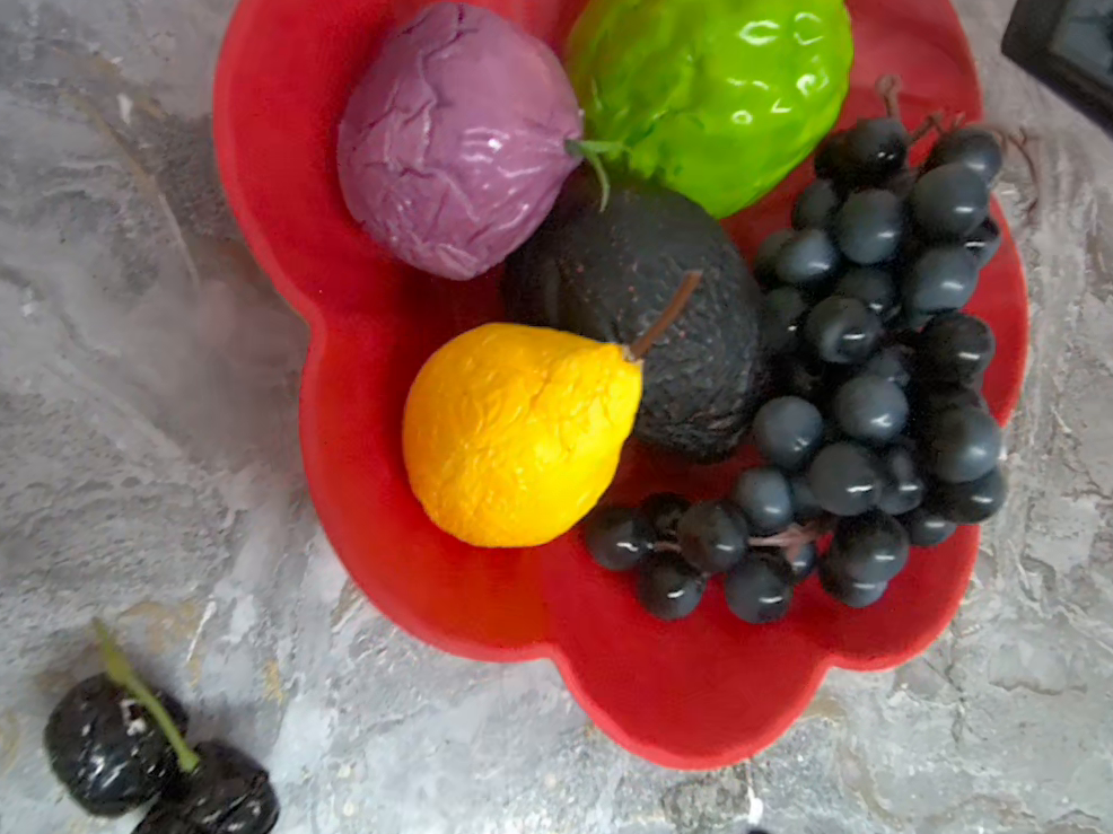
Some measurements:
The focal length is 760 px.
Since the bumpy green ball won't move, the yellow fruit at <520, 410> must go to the right in the image to meet it.
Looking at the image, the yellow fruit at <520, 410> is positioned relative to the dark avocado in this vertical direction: down.
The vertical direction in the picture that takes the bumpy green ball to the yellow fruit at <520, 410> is down.
